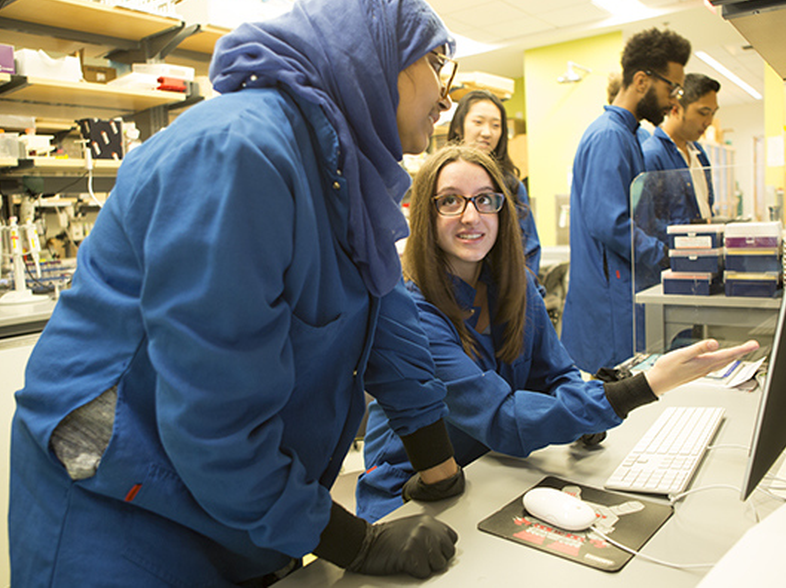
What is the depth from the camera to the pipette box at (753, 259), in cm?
183.5
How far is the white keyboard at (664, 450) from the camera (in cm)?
109.3
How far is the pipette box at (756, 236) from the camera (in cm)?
184.4
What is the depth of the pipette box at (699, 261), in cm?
194.5
